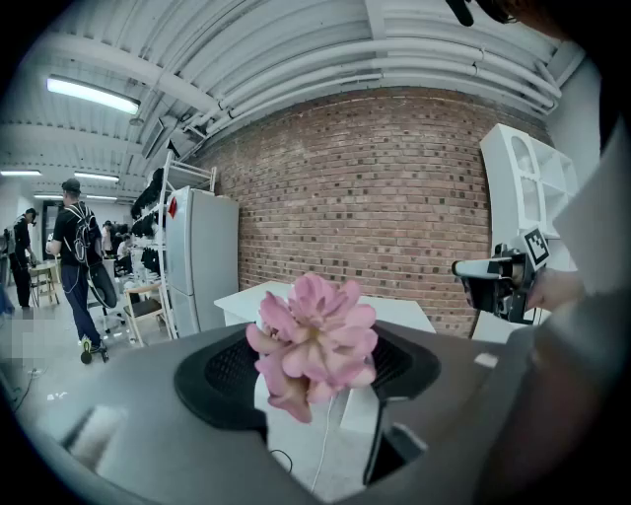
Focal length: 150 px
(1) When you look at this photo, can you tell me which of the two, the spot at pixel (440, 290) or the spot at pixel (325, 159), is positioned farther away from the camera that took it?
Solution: the spot at pixel (325, 159)
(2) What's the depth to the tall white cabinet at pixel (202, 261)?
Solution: around 42.1 inches
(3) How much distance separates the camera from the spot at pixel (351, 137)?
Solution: around 40.3 inches
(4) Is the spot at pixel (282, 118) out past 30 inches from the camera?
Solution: yes
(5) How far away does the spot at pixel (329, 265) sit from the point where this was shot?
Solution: around 45.2 inches
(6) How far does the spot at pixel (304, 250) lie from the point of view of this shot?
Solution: around 48.2 inches
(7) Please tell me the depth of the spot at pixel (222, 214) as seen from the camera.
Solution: around 47.9 inches
